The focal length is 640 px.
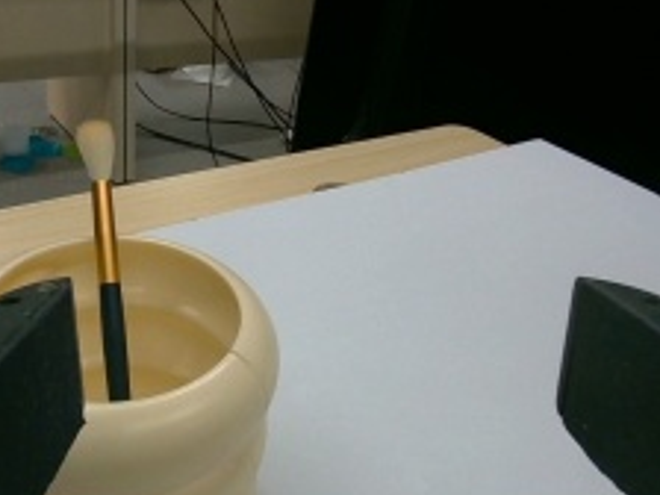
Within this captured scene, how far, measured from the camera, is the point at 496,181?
0.565m

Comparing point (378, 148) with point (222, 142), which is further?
point (222, 142)

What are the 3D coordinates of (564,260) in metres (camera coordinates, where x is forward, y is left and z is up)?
(0.466, -0.163, -0.010)

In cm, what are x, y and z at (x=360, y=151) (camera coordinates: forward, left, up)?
(62.1, -2.8, 9.2)

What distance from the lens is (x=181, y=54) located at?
1648mm

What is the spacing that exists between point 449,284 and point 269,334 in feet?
0.776

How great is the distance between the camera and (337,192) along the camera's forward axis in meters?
0.494

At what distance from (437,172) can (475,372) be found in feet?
0.831

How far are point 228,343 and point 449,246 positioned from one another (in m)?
0.269

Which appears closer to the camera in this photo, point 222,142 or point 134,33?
point 134,33

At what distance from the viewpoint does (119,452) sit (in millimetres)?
153

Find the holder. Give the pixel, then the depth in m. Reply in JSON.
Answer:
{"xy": [134, 431], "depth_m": 0.154}

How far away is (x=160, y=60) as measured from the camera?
1625 mm

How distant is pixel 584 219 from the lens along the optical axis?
1.736ft

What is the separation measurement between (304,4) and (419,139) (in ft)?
4.101

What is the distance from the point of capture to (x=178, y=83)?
242.8 cm

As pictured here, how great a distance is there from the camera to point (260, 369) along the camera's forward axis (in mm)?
186

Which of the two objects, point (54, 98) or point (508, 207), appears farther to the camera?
point (54, 98)
